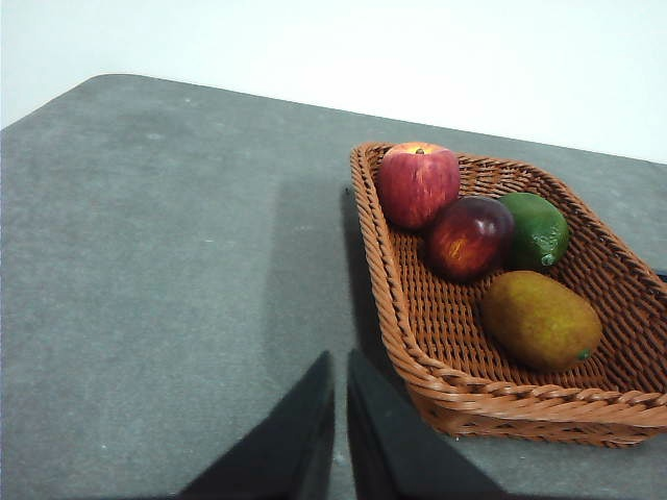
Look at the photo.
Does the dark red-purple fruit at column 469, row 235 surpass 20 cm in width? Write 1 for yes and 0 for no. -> 0
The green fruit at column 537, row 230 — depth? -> 35.3 cm
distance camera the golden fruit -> 26.7 cm
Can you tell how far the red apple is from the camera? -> 36.7 cm
